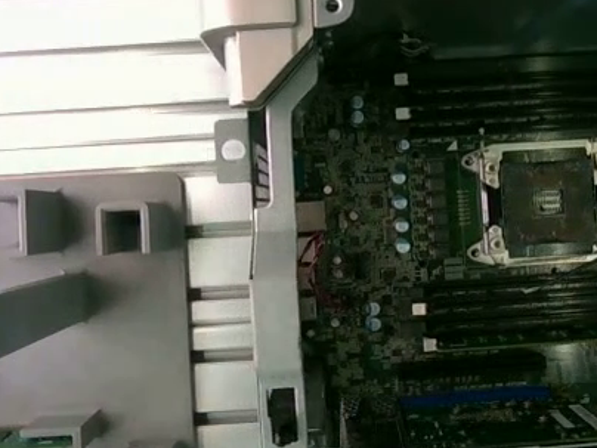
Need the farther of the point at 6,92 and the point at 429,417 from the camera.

The point at 6,92

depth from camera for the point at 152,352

37.9 cm

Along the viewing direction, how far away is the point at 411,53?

33.4 cm

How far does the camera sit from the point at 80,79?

38.2 cm

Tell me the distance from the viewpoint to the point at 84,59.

38.1 cm

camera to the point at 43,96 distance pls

38.3 cm

